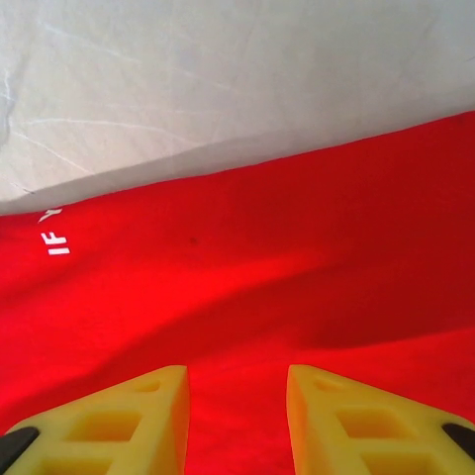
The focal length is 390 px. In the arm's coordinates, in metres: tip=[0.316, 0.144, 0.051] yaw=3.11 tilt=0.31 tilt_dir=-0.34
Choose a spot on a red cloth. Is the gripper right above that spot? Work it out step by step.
Red cloth: pixel (384, 261)
Spot straight below the gripper: (269, 308)
Offset right in the image ≈ 0.033 m
Offset up in the image ≈ 0.020 m
Image right, in the arm's axes = (cos(yaw), sin(yaw)) = (cos(3.11), sin(3.11)) = (-1.000, 0.032)
Image up, in the arm's axes = (-sin(yaw), cos(yaw)) = (-0.032, -1.000)
Move = offset right × image right + offset up × image up = 0.033 × (-1.000, 0.032) + 0.020 × (-0.032, -1.000) = (-0.034, -0.019) m
Goal = tip + move = (0.316, 0.144) + (-0.034, -0.019) = (0.282, 0.125) m
Length of the move = √((-0.034)² + (-0.019)²) = 0.039 m
Lined up (within 0.02 m)? 0.039 ≥ 0.02, so no
